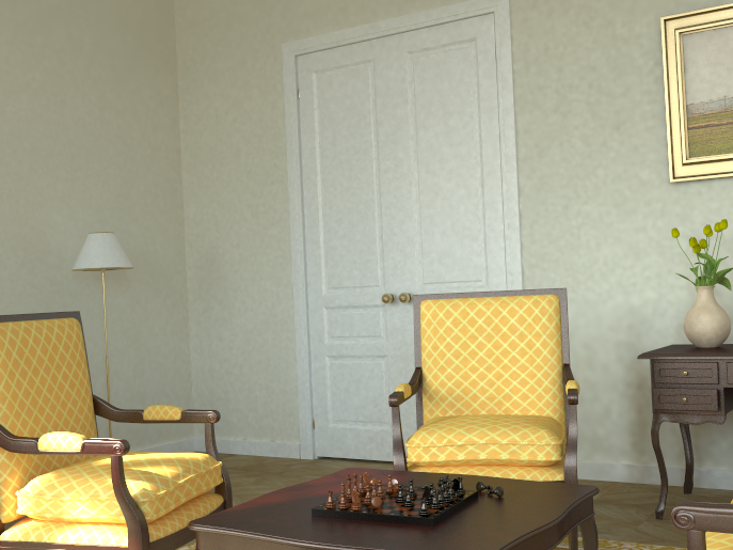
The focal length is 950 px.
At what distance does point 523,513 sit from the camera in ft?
8.46

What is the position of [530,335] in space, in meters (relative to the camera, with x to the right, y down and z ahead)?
(0.70, 0.26, 4.09)

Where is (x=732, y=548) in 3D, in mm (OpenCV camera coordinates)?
(717, 538, 1909)

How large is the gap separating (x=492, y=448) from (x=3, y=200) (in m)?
3.44

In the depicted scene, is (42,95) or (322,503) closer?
(322,503)

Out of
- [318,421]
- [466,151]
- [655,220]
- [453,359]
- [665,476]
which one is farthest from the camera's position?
[318,421]

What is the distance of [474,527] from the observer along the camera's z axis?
2.44 meters

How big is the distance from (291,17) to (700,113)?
2.75 meters

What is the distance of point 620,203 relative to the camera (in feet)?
17.5

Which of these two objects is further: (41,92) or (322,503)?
(41,92)

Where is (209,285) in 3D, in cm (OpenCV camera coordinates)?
(-114, 8, 680)

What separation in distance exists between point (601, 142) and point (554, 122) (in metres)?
0.30

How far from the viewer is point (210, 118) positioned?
6776mm

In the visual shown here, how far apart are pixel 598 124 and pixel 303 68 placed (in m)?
2.05

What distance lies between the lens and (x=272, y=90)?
6498 mm

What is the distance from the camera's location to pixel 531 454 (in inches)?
140

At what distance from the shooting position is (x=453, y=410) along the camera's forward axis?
13.5 ft

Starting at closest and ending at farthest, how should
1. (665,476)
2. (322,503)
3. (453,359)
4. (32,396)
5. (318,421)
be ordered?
1. (322,503)
2. (32,396)
3. (453,359)
4. (665,476)
5. (318,421)

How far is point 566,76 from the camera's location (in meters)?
5.47

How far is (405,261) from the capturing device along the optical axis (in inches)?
236

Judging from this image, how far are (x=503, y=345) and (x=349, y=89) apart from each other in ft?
8.78

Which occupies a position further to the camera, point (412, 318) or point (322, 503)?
point (412, 318)

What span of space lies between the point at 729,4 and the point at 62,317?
3.66 metres
